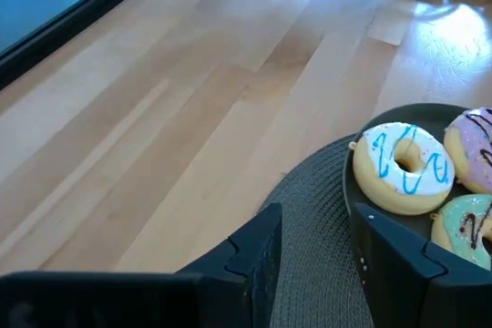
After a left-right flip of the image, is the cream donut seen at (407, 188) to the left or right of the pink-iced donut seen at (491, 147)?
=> Right.
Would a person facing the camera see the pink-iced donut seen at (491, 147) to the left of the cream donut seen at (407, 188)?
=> Yes.
